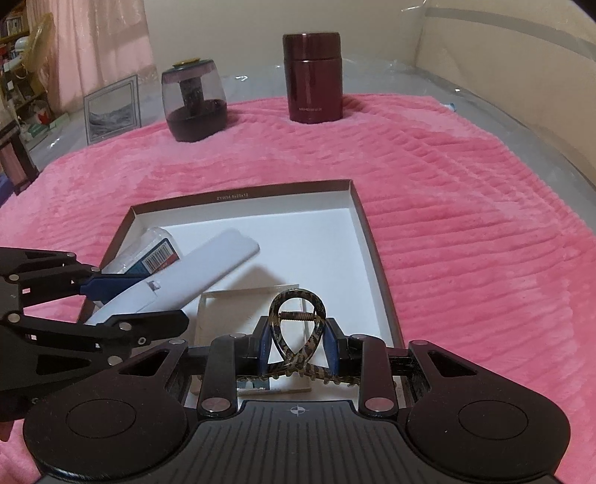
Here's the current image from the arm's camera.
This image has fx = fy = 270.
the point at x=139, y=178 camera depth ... 38.3 cm.
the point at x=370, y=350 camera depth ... 8.7 cm.
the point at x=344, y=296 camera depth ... 22.7 cm.
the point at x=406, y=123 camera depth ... 45.9 cm.
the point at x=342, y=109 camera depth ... 51.8 cm.
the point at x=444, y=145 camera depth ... 39.5 cm.
